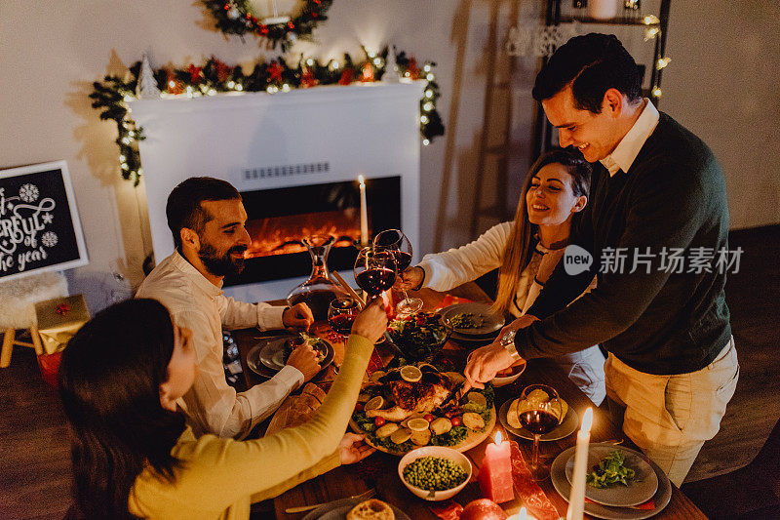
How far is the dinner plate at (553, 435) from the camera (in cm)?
149.2
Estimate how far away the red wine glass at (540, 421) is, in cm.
138.7
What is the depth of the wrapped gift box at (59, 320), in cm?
318.0
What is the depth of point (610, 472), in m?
1.319
